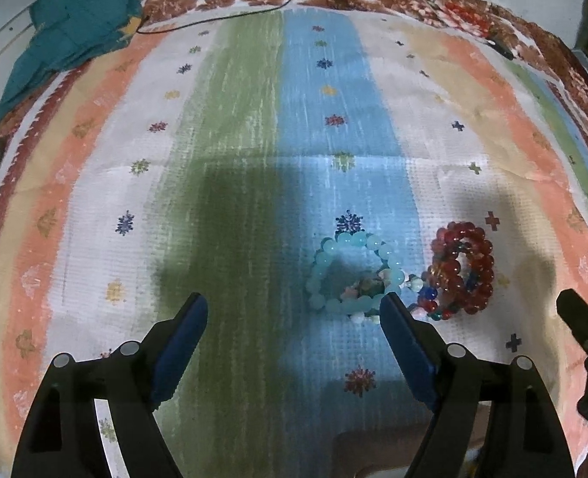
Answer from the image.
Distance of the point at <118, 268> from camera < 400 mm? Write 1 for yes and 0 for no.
1
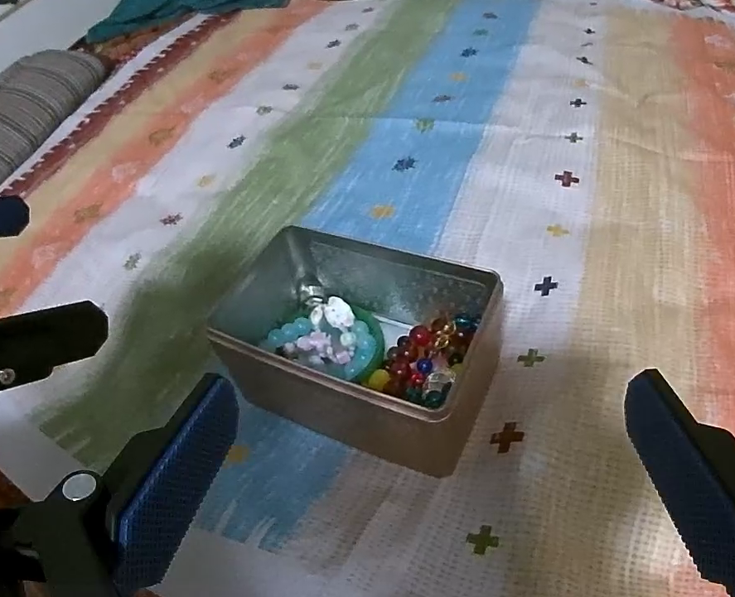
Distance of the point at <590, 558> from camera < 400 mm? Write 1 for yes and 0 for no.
1
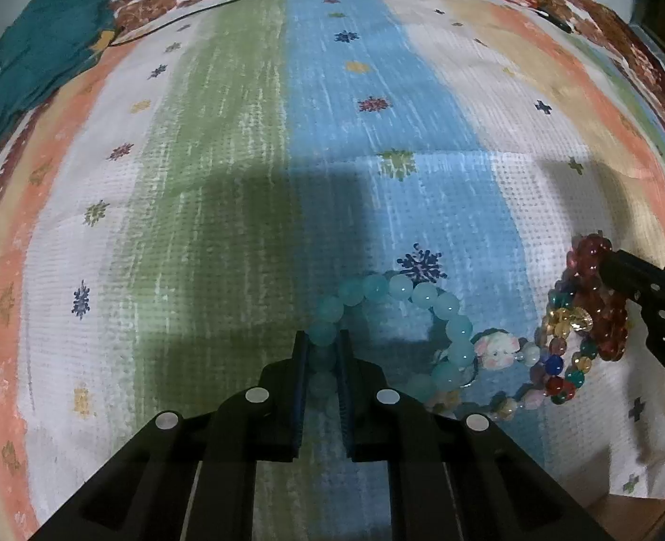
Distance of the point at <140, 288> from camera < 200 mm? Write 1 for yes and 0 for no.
1
